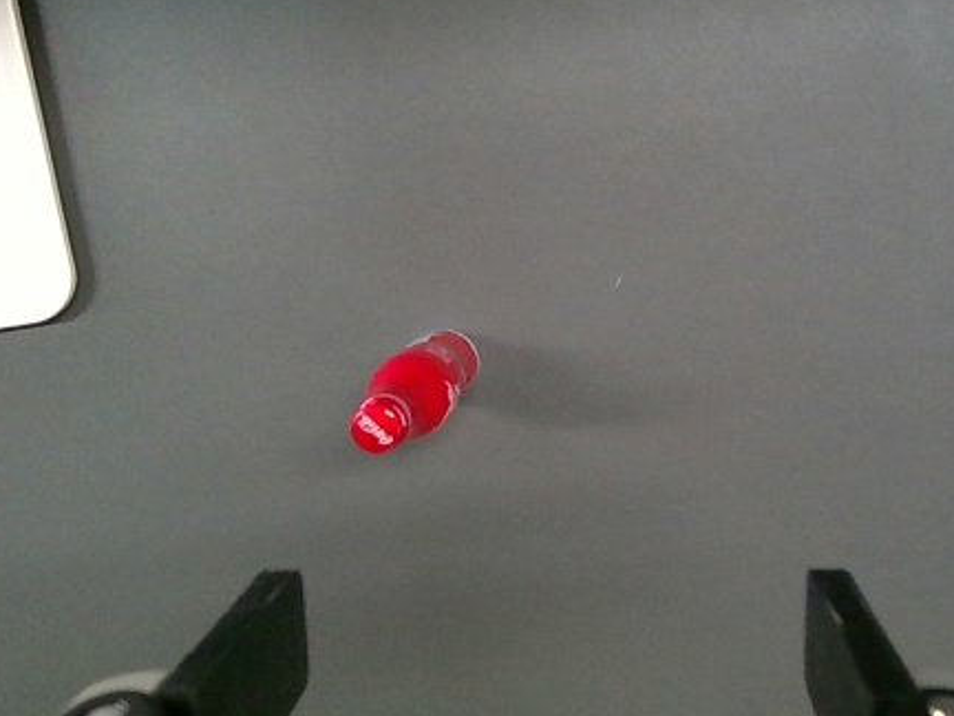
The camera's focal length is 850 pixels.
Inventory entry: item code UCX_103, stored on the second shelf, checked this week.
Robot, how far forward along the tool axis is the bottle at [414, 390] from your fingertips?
0.334 metres.
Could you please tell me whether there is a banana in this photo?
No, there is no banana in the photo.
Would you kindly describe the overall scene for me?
A small red bottle with white lettering is on a plain grey surface, casting a soft shadow to the right. Part of a white object with a rounded corner shows at the upper left. Two dark gripper fingers reach in from the bottom corners.
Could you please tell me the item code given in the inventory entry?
The code is UCX_103.
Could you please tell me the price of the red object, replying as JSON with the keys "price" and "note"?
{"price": null, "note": "The price can't be told from the photo."}
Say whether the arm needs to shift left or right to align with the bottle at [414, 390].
Left.
